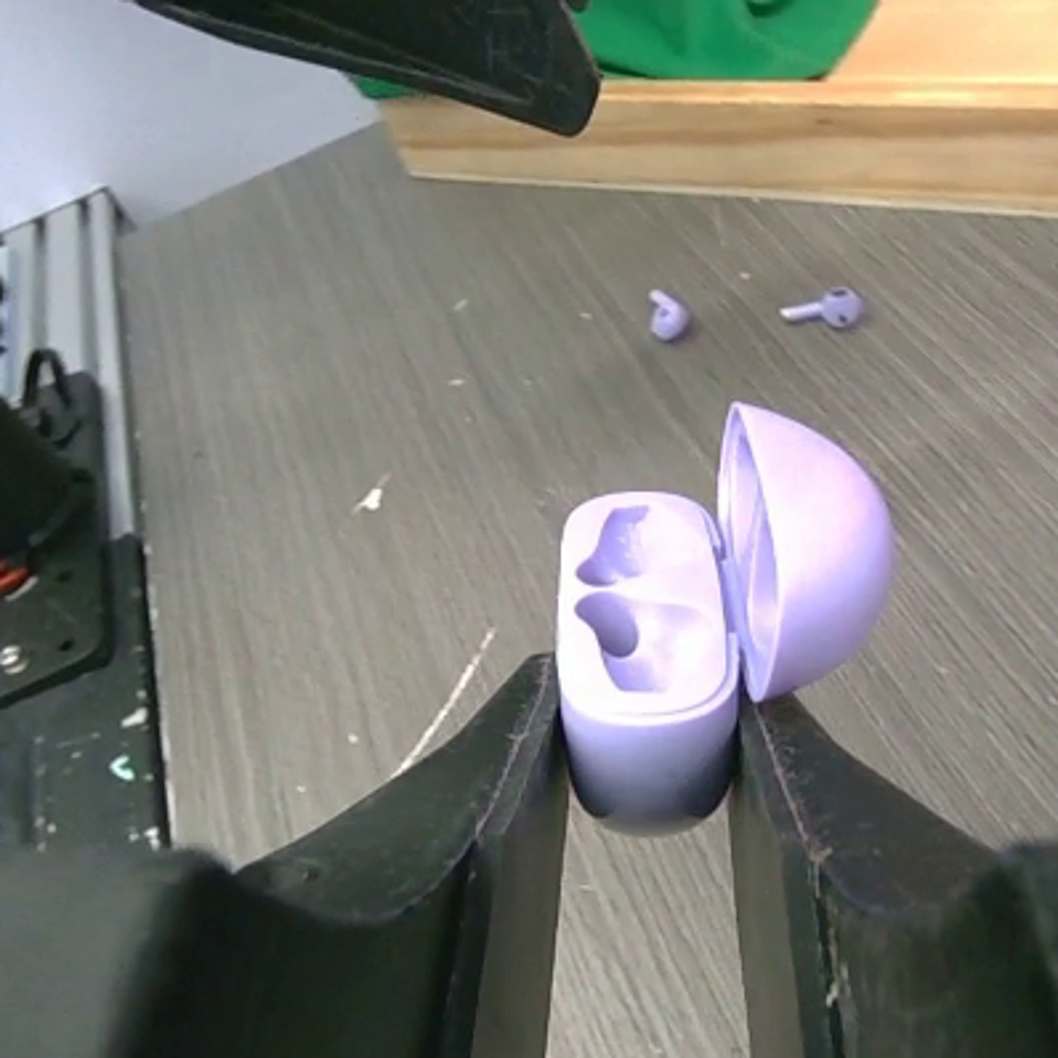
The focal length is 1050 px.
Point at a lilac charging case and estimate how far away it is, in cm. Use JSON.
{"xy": [687, 604], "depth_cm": 12.3}
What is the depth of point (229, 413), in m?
0.49
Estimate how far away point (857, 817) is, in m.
0.09
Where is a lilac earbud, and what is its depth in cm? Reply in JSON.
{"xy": [841, 307], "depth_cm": 41.7}
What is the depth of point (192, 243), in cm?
60.1
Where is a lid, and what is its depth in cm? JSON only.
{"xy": [804, 519], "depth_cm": 11.1}
